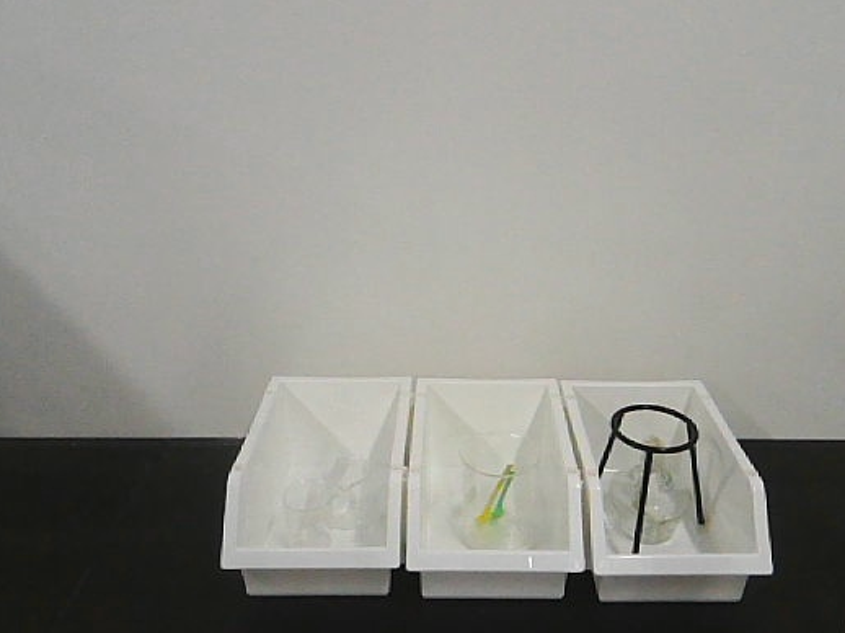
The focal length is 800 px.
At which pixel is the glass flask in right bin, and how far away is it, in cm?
(663, 519), 81.3 cm
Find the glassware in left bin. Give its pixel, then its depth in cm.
(310, 513), 82.4 cm
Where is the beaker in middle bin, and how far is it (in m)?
(490, 467), 0.894 m
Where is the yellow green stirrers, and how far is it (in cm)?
(495, 509), 80.7 cm
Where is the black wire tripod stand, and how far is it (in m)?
(694, 424), 0.841 m
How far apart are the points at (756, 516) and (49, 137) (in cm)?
78.8
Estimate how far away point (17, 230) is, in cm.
87.2
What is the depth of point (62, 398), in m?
0.962
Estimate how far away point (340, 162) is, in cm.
83.9
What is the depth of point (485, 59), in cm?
80.0
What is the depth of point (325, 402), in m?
0.879
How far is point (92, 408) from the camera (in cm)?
96.8
